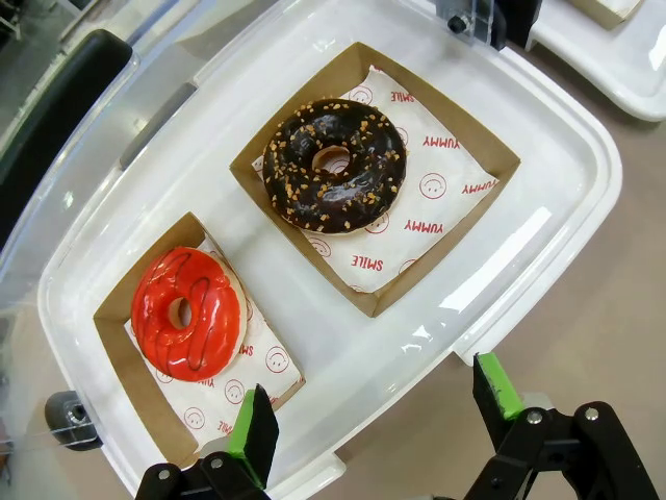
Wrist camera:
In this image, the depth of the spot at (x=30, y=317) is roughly 31.6 cm.
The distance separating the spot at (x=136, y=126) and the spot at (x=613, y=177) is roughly 37.7 cm.
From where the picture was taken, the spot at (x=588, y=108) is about 22.7 cm away.
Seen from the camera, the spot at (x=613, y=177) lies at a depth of 19.5 cm.
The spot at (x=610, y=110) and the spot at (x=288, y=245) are 27.3 cm apart.
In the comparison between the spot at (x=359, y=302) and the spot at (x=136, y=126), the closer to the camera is the spot at (x=359, y=302).
